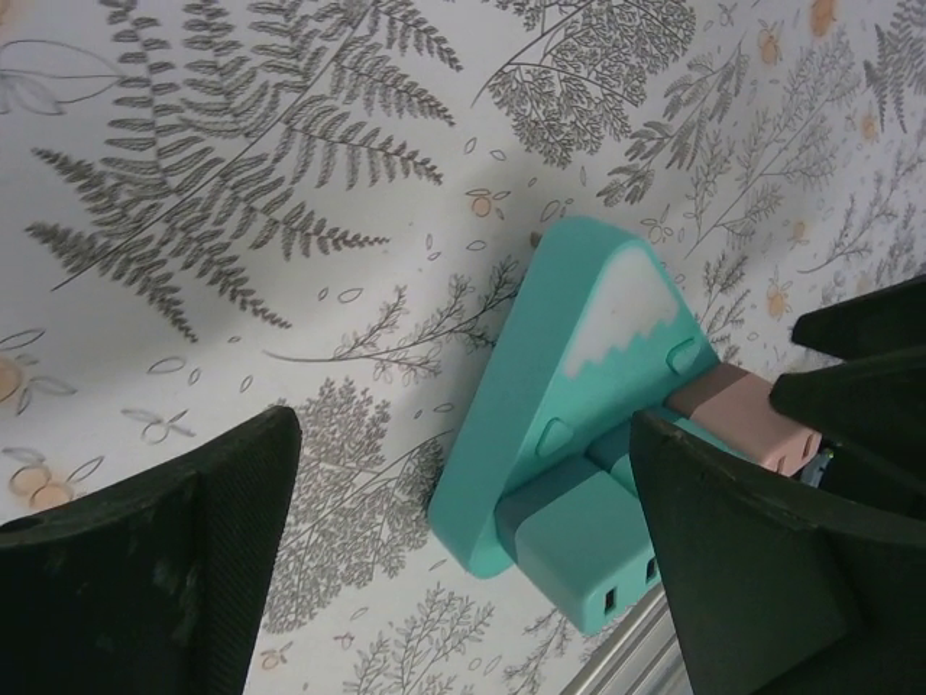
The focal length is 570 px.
Which vertical edge of the picture, right or left, is furthest from the pink plug at pixel (x=745, y=413)?
left
Which side of the socket at pixel (x=579, y=377), right or left from the camera's view, can a gripper come in from sideways with no risk of bumping the pink plug at pixel (x=745, y=413)?
left
